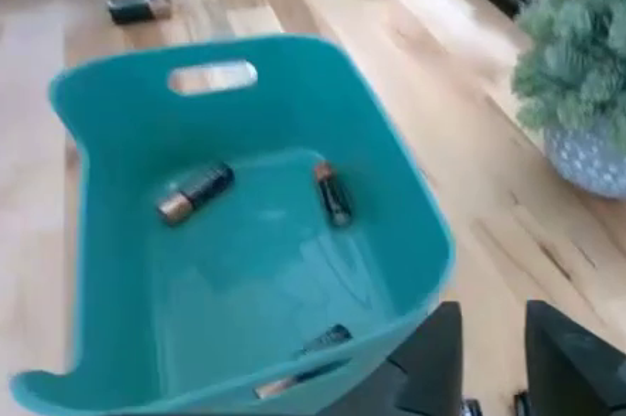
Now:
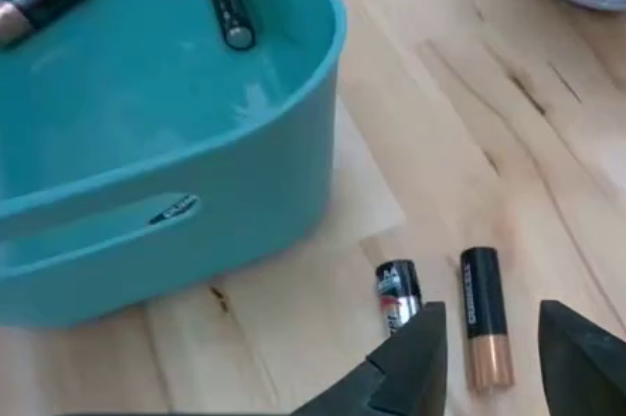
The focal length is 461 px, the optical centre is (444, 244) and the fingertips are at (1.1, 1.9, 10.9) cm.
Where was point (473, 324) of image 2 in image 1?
out of view
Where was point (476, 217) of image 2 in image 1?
[522, 365]
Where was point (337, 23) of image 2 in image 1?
[449, 249]
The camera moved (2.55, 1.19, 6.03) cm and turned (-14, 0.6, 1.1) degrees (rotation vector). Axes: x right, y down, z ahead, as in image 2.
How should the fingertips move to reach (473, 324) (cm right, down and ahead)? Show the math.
Match in image 1: out of view, so can't triangulate
Depth by eye ~ 15.5 cm
Right of the camera = (x - centre x) * depth / focal length = (473 - 444) * 15.5 / 461 = 1.0 cm
Down from the camera = (y - centre y) * depth / focal length = (324 - 244) * 15.5 / 461 = 2.7 cm
Offset = (right, down, depth) - fingertips = (1.0, 2.7, 15.5) - (1.1, 1.9, 10.9) = (-0.1, 0.8, 4.6) cm
Would closing now pinch that exact spot? no
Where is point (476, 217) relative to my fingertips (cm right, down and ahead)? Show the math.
Match in image 1: (522, 365)
Lens distortion: small
With the camera's turn undone = (522, 365) rotated by (14, -0.6, -1.1) degrees = (516, 248)
Disparity in x = 516 - 476 = 40 px
Pixels from centre = 516 - 444 = 72 px
Depth = (focal length * move right - pixels from centre * move ahead) / disparity = (461 * 2.55 - 72 * 6.03) / 40 = (1175.55 - 434.16) / 40 = 741.39 / 40 = 18.5 cm
Right of the camera = (x - centre x) * depth / focal length = (476 - 444) * 18.5 / 461 = 1.3 cm
Down from the camera = (y - centre y) * depth / focal length = (217 - 244) * 18.5 / 461 = -1.1 cm
Offset = (right, down, depth) - fingertips = (1.3, -1.1, 18.5) - (1.1, 1.9, 10.9) = (0.2, -3.0, 7.6) cm
Would closing now pinch that exact spot? no
